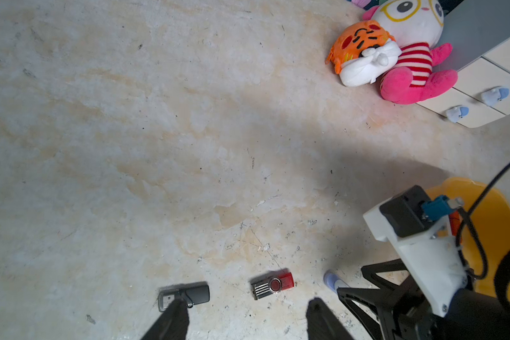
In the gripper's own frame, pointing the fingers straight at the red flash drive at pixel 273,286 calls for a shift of 0.03 m right and 0.13 m down.
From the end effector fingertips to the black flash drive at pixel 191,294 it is 0.17 m.
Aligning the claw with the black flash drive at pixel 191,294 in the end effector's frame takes 0.07 m left and 0.12 m down.
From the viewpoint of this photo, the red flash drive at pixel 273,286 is 0.26 m away.
